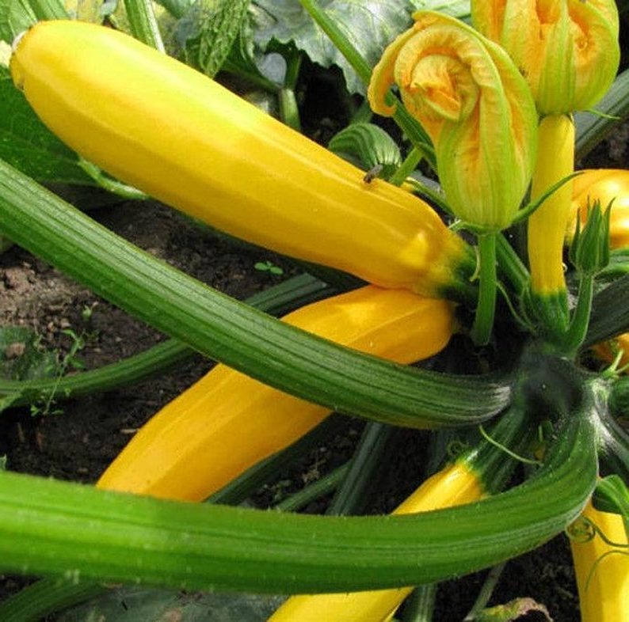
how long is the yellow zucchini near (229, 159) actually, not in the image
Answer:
Approximately 20.8 centimetres.
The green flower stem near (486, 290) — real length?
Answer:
Approximately 4.6 centimetres.
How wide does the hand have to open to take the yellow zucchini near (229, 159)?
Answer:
Approximately 5.0 centimetres.
